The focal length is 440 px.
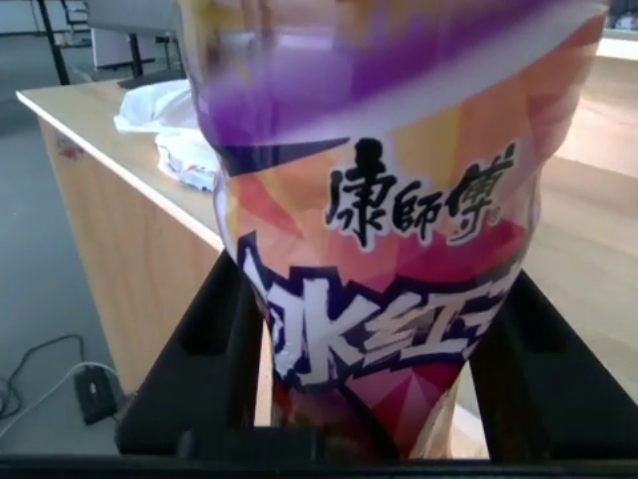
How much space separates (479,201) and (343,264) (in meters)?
0.022

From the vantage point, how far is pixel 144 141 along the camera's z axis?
2.243 feet

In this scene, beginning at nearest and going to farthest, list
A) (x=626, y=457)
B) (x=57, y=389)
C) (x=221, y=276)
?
(x=626, y=457)
(x=221, y=276)
(x=57, y=389)

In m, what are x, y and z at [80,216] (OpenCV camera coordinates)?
(-0.606, -0.058, 1.117)

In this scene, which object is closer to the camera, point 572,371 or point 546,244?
point 572,371

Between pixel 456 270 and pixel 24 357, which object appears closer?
pixel 456 270

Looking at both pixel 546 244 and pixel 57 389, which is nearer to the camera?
pixel 546 244

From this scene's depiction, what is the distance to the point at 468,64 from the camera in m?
0.052

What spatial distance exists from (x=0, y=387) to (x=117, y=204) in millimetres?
879

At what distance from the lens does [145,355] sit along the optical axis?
141.9 cm

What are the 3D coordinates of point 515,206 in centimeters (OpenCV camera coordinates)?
(3.0, -0.5, 6.6)

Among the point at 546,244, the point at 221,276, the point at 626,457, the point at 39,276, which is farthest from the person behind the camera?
the point at 39,276

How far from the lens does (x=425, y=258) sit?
0.067 meters

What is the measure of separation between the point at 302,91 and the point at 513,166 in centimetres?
3.2

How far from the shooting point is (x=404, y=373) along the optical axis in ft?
0.263

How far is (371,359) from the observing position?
7.8 cm

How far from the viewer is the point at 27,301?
186.4cm

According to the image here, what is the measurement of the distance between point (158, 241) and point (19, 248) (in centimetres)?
138.4

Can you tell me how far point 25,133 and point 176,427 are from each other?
4.427 meters

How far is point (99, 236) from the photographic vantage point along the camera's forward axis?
3.849 ft

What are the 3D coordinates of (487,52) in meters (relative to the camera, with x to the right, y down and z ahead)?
(0.020, -0.022, 0.052)

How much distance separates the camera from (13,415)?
1.405m

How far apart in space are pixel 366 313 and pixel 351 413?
2.6cm
